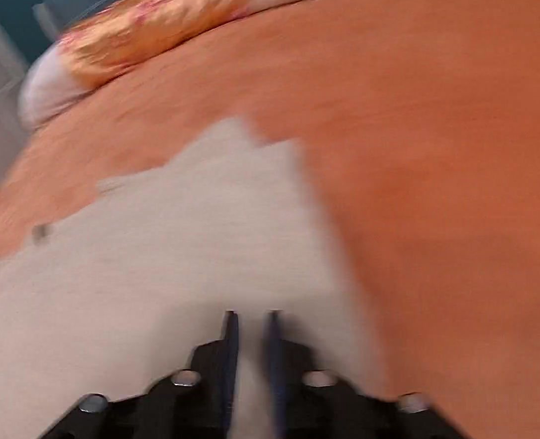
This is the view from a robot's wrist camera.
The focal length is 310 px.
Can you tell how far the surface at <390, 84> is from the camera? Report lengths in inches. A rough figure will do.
Relative to the camera, the surface at <390, 84> sits at a depth of 10in.
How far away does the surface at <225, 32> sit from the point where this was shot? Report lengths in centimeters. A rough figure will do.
The camera sees the surface at <225, 32> at a depth of 63cm.
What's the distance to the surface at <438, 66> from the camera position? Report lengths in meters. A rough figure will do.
Looking through the camera, the surface at <438, 66> is about 0.26m away.
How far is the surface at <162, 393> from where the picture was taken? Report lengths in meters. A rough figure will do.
The surface at <162, 393> appears at a camera distance of 0.06m.
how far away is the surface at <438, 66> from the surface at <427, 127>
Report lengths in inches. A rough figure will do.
The Euclidean distance from the surface at <427, 127> to the surface at <438, 66> measures 5in.
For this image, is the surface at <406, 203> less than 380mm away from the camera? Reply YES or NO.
YES
